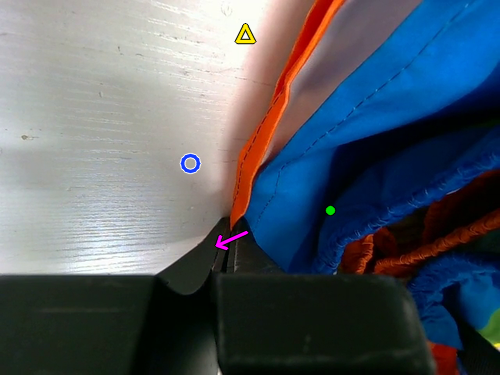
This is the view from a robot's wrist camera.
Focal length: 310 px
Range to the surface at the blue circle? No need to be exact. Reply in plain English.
It's about 11 cm away.

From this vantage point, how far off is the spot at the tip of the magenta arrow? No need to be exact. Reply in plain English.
11 cm, roughly.

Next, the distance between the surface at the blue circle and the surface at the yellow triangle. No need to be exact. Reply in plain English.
Roughly 5 cm.

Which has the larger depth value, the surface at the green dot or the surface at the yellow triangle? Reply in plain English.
The surface at the green dot is farther.

